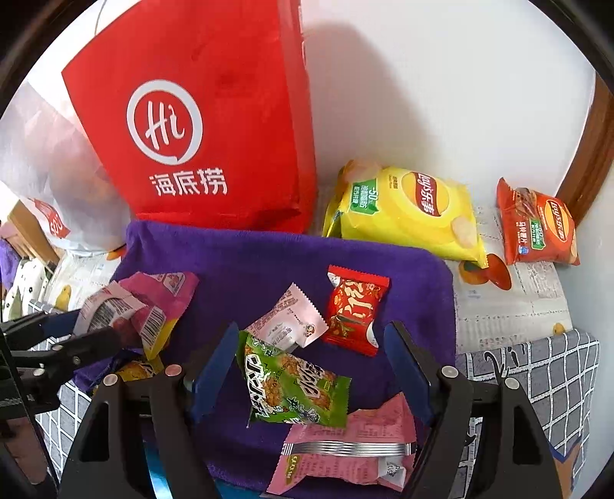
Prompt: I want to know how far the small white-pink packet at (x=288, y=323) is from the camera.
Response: 180 mm

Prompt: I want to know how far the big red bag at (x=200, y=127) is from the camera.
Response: 144 mm

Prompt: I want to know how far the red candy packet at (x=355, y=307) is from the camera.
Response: 183 mm

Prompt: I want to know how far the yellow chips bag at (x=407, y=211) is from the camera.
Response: 221 mm

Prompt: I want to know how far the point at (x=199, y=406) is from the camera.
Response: 64 mm

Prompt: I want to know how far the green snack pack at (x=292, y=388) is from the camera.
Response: 120 mm

